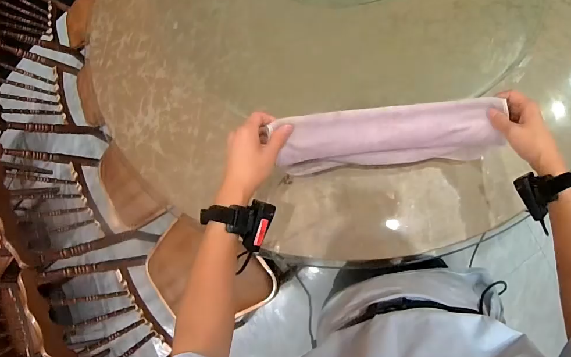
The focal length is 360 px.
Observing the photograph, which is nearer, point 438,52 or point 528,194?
point 528,194

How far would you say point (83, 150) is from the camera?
1.698 metres

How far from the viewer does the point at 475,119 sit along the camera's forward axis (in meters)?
0.466

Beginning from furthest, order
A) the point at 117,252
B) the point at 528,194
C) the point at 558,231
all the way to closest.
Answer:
the point at 117,252 > the point at 528,194 > the point at 558,231

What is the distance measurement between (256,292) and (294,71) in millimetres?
636

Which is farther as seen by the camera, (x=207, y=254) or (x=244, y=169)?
(x=244, y=169)

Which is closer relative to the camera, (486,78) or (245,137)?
(245,137)

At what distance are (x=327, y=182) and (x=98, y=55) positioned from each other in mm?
743

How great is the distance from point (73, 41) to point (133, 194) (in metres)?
0.812

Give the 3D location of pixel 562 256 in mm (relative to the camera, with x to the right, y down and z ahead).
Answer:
(340, 108, 343)

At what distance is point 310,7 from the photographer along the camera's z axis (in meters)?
0.765

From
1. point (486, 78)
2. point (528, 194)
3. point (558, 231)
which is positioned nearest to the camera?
point (558, 231)

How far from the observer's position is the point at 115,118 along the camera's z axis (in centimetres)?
83.1

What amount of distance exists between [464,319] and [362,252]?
0.298 meters

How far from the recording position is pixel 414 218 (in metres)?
0.652

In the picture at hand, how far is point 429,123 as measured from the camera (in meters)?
0.491

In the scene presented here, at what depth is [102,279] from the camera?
5.190 ft

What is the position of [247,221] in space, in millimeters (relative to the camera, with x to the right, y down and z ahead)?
(-51, 59, 481)

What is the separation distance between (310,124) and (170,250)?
29.65 inches

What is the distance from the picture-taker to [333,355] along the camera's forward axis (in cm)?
37.9

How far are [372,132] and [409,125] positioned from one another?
5.6 cm

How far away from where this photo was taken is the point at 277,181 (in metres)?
0.723

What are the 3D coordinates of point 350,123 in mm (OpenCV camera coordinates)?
(94, -79, 509)
